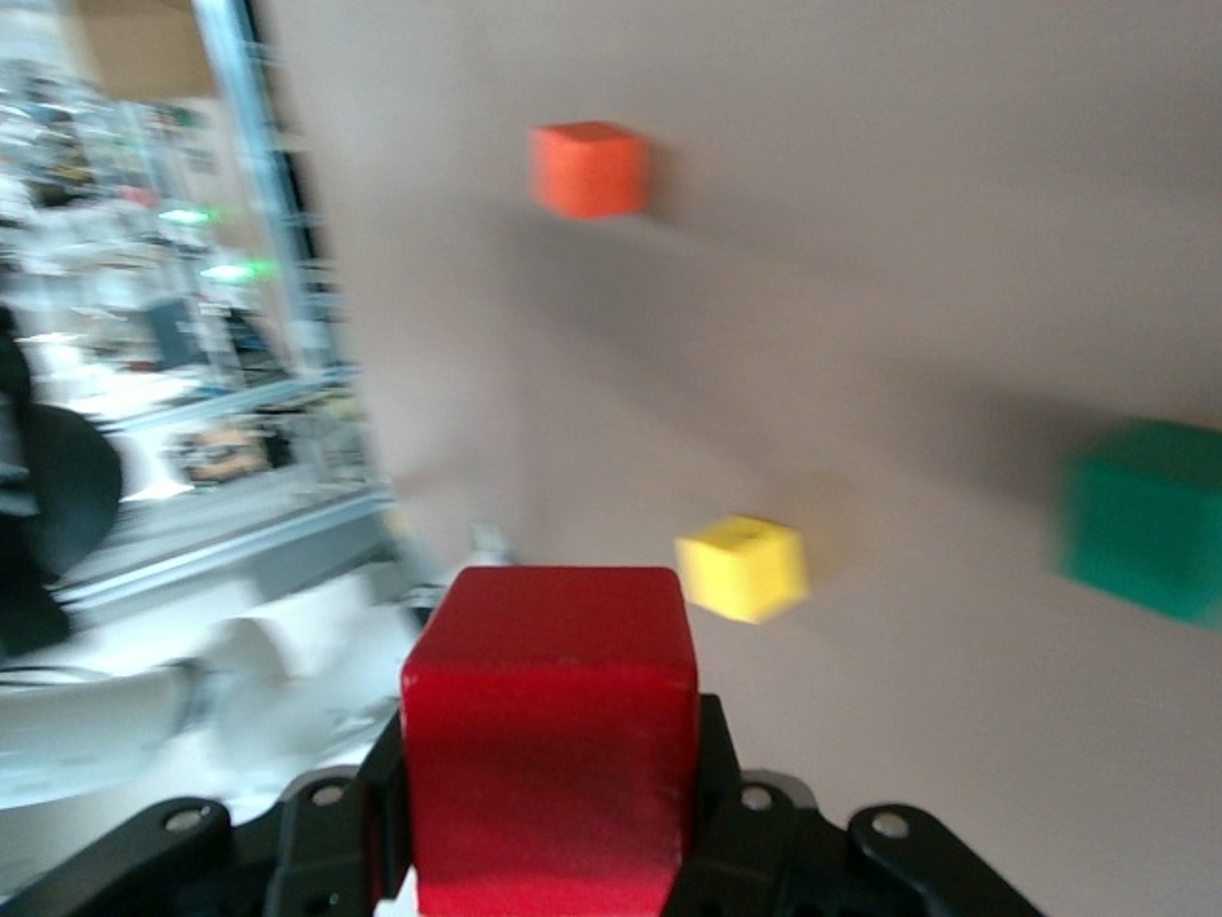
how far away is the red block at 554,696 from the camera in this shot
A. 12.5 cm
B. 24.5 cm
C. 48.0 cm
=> A.
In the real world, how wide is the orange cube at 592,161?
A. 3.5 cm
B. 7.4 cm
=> B.
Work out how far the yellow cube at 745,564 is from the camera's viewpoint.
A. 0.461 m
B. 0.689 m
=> A.
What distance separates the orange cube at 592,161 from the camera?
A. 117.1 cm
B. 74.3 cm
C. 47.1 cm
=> C.
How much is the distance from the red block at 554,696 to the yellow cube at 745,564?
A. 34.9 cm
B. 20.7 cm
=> A.
